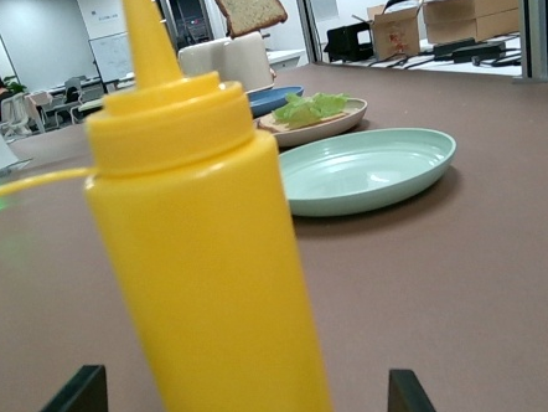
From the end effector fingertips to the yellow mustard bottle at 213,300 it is 0.07 m.
